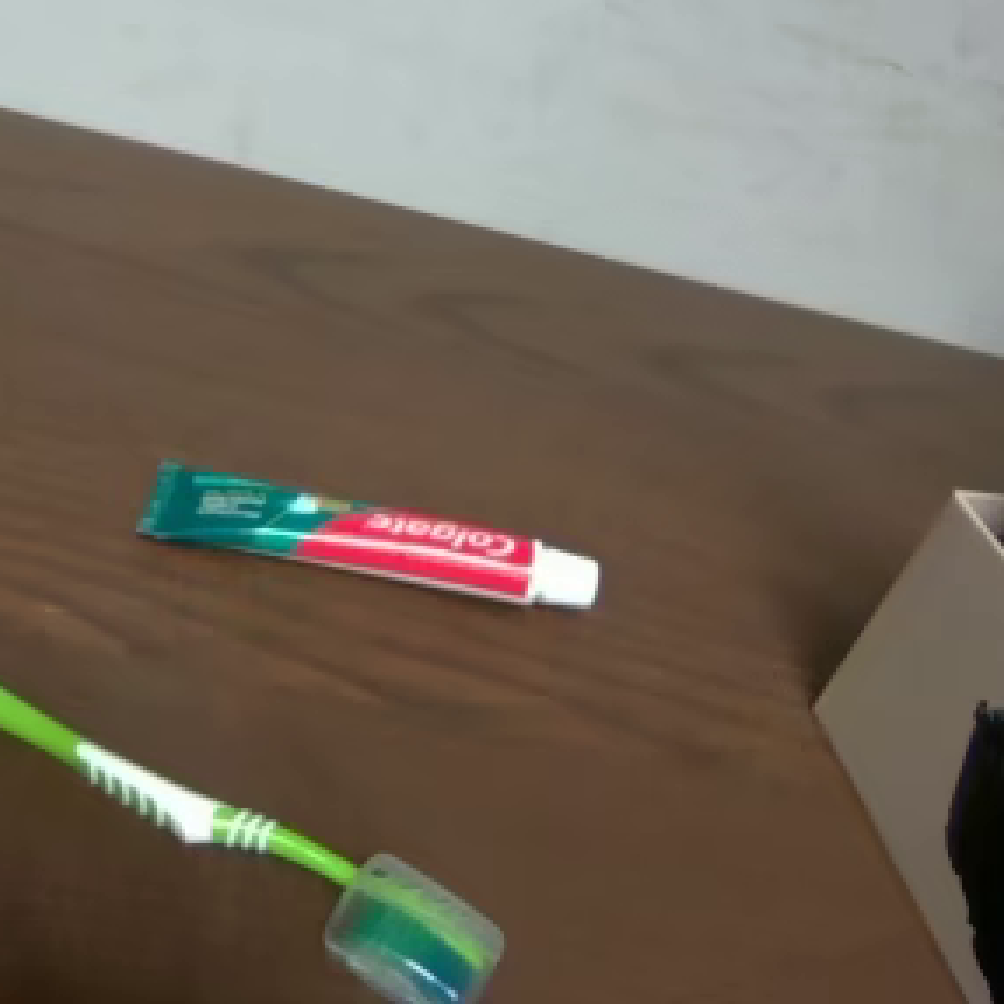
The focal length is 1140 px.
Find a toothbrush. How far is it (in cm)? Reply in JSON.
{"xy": [418, 939], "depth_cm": 25.1}
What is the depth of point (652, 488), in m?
0.452
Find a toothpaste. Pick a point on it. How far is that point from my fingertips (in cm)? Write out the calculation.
Where the fingertips would meet: at (378, 778), depth ≈ 9.5 cm
Toothpaste: at (229, 512), depth ≈ 36.2 cm
Ahead = object depth - fingertip depth = 36.2 - 9.5 = 26.7 cm
Right of the fingertips ≈ -5.0 cm
Down from the fingertips ≈ 0.9 cm
Total distance = √(ahead² + right² + down²) = √(26.7² + (-5.0)² + 0.9²) = 27.2 cm
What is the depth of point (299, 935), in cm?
26.0
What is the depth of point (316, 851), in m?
0.271
